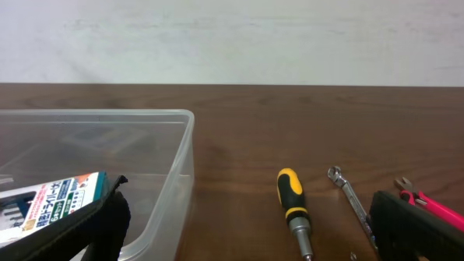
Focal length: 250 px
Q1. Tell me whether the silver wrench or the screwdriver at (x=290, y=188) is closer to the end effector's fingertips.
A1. The screwdriver

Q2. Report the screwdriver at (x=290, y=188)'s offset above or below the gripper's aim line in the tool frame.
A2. Down by 4.7 inches

